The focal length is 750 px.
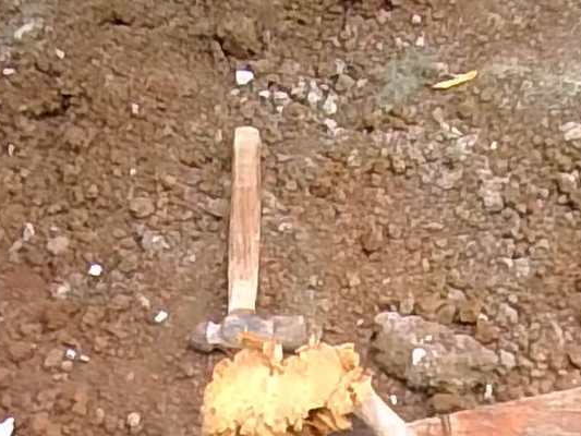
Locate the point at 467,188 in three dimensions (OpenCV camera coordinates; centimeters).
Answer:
(19.2, -3.3, 80.6)

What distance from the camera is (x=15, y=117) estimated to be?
92.1cm

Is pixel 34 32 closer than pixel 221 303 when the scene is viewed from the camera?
No

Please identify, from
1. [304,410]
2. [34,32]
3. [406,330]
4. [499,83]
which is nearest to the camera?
[304,410]

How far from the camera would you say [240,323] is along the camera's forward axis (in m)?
0.695

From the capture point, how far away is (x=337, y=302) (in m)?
0.743

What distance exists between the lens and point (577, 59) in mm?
889

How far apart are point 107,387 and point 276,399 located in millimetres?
475

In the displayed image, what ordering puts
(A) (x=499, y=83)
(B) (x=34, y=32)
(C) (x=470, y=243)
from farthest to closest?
(B) (x=34, y=32)
(A) (x=499, y=83)
(C) (x=470, y=243)

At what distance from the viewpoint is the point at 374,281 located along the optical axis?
2.480 feet

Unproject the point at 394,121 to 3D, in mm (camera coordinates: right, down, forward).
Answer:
(123, -115, 885)

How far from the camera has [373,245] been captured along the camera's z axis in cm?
78.0

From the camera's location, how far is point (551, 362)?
2.225 feet

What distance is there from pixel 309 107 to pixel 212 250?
23.2 cm

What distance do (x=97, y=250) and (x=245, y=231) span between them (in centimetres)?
16.4

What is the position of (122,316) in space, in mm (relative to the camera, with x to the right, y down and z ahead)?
(-166, 98, 747)

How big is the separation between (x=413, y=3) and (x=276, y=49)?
0.195 metres

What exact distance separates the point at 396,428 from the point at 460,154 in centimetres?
57.9

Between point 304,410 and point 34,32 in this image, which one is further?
point 34,32

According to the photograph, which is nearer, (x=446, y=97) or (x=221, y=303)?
(x=221, y=303)

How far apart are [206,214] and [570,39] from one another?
498 mm

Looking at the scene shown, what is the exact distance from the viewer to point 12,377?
70.0 cm

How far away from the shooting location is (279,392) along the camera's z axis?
26.5cm
